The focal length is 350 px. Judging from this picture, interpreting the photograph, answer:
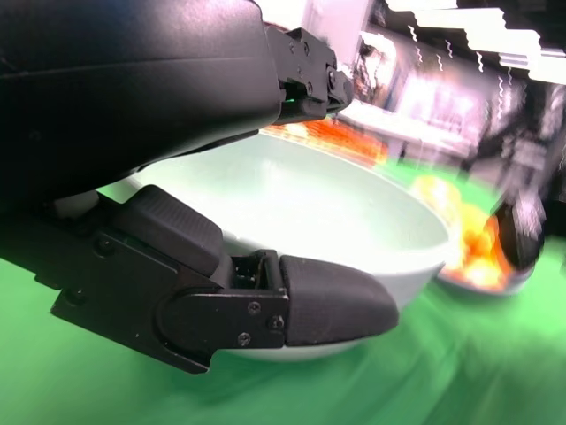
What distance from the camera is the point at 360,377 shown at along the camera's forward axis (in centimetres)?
21.7

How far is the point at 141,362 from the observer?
0.176m

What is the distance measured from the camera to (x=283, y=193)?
0.269 m

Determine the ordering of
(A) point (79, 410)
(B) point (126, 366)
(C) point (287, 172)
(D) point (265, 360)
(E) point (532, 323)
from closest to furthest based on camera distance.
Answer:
(A) point (79, 410) → (B) point (126, 366) → (D) point (265, 360) → (C) point (287, 172) → (E) point (532, 323)

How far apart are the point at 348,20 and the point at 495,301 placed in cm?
126.1

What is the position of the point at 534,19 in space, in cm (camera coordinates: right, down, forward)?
(339.1, -266.0, 471.2)

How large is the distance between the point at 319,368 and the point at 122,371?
111 mm

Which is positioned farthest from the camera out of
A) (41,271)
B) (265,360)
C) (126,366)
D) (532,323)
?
(532,323)

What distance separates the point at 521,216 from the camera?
249mm

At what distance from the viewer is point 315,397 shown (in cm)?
19.4

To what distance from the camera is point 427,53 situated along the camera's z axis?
3354mm

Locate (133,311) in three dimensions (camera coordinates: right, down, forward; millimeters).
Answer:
(-30, 19, 67)

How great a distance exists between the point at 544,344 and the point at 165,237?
0.376 m

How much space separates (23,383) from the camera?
151 millimetres

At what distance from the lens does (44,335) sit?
6.80 inches

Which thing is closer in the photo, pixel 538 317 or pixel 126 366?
pixel 126 366

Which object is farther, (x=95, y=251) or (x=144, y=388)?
(x=144, y=388)

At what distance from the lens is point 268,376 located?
194 mm

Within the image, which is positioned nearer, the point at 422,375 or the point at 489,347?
the point at 422,375

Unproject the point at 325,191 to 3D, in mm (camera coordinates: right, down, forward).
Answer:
(29, -16, 268)

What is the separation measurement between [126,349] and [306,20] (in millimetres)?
1633
